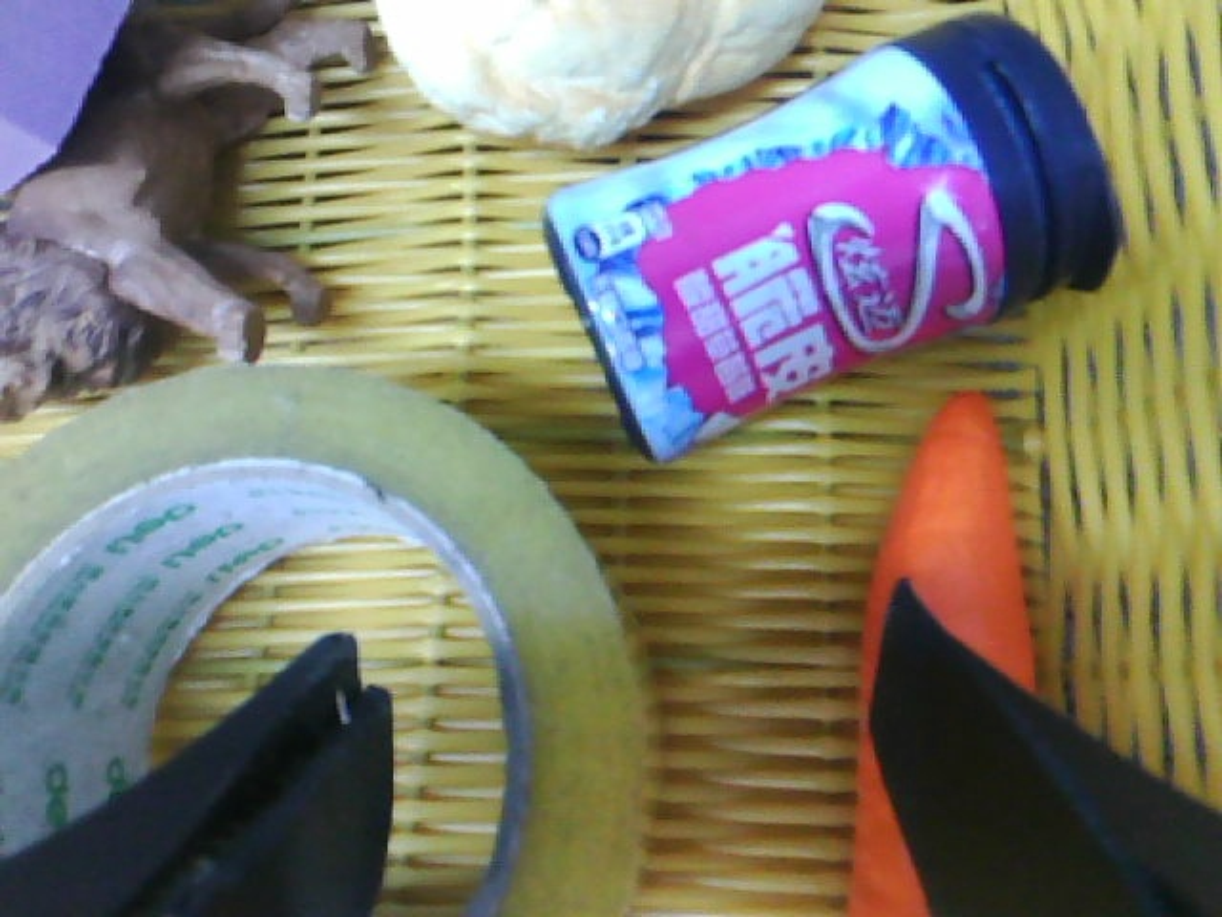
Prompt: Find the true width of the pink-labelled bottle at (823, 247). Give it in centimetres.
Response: 4.4 cm

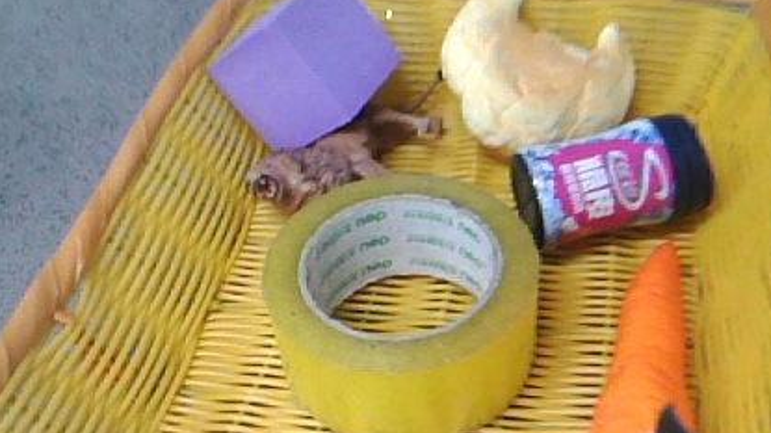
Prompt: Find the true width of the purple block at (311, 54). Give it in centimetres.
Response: 8.3 cm

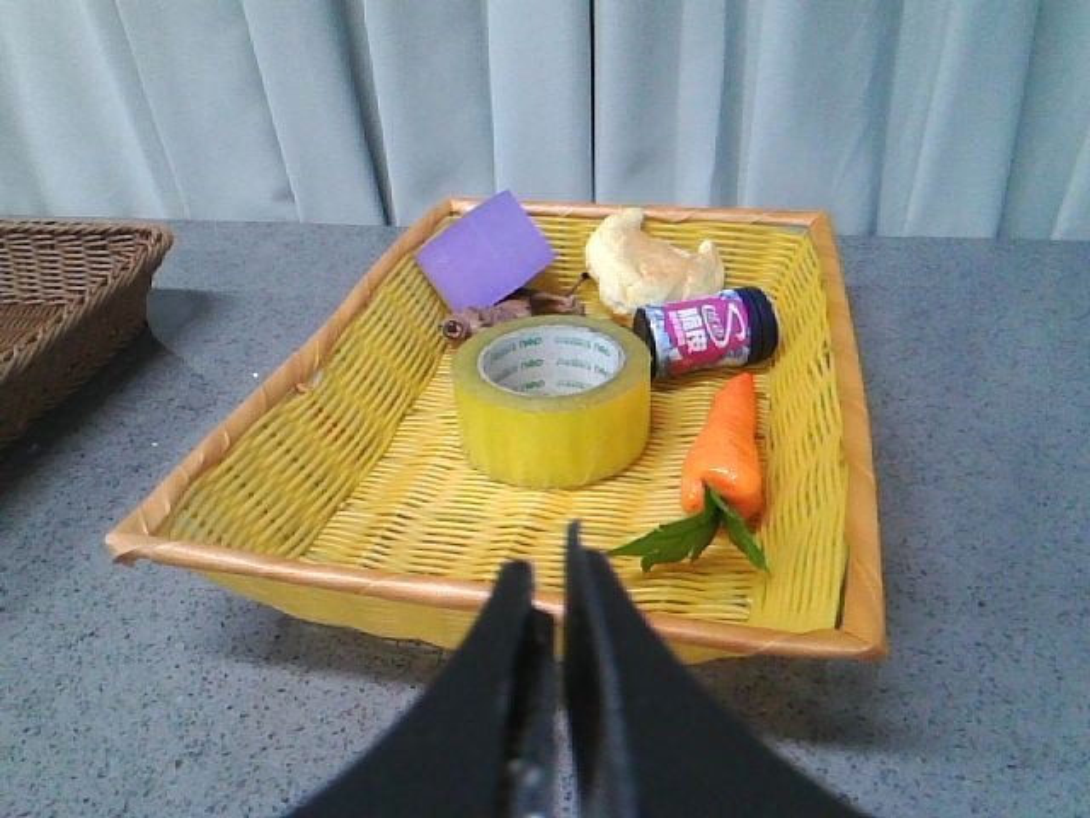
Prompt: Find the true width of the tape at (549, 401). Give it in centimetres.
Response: 10.4 cm

